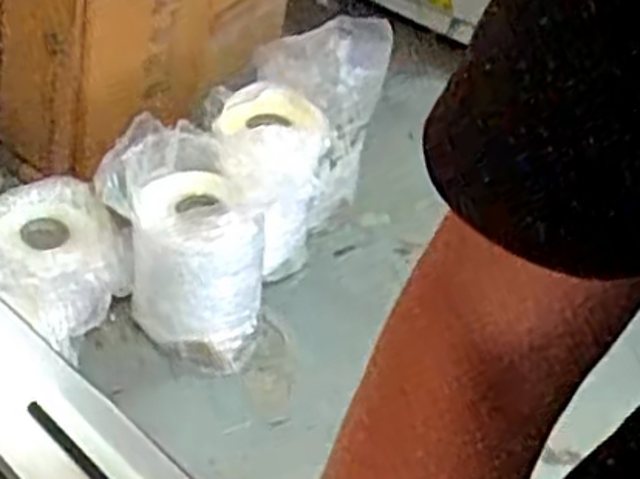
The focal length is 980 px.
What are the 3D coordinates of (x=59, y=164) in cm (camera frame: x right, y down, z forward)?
(-67.3, -19.5, 246.8)

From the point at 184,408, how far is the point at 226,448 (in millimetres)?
105

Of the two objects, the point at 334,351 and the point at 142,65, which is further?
the point at 142,65

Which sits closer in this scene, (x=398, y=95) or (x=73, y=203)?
(x=73, y=203)

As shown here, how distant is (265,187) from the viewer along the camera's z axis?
1712 mm

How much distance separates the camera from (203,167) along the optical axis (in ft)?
5.814

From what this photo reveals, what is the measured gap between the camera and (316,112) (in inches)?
76.11

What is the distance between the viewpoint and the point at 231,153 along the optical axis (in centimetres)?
178.5

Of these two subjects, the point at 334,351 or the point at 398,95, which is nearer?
the point at 334,351

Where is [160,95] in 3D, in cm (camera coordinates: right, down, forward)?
(-41.7, -37.8, 252.1)

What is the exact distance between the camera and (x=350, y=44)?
195.7 cm

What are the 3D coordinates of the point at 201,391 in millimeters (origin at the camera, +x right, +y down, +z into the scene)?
(-212, 273, 1740)

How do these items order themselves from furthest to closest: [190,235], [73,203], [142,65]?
[142,65]
[73,203]
[190,235]

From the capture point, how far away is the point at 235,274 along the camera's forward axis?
1.695 m

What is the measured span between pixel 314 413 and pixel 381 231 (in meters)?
0.443

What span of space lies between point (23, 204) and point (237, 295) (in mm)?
447

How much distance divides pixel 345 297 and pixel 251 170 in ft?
1.086

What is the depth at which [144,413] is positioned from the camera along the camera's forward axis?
169.0cm

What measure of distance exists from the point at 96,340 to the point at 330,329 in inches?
17.56

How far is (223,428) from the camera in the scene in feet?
5.609

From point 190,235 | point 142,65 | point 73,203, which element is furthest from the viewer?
point 142,65

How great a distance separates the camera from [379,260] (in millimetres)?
1954

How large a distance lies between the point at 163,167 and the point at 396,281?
51.5 cm
